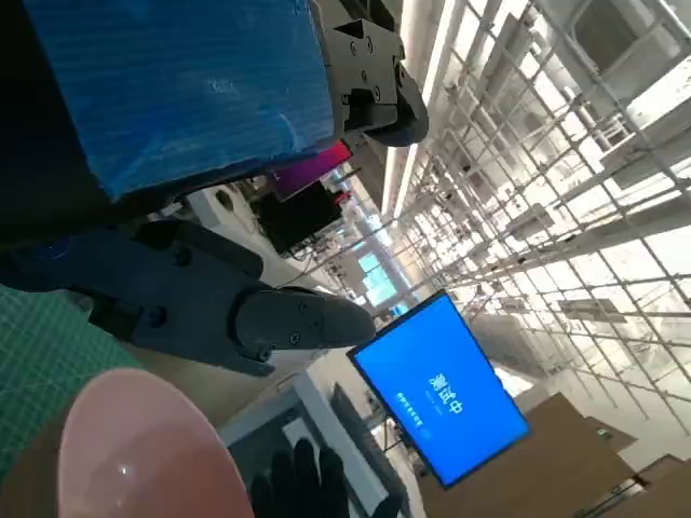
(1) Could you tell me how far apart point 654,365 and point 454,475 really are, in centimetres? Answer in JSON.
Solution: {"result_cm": 385.9}
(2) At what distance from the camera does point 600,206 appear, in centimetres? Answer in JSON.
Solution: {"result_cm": 344.4}
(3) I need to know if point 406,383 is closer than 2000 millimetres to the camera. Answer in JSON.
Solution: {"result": true}
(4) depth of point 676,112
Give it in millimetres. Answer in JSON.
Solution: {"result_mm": 2345}
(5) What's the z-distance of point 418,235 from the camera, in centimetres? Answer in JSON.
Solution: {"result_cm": 604.7}
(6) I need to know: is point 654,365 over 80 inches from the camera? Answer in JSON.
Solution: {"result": true}
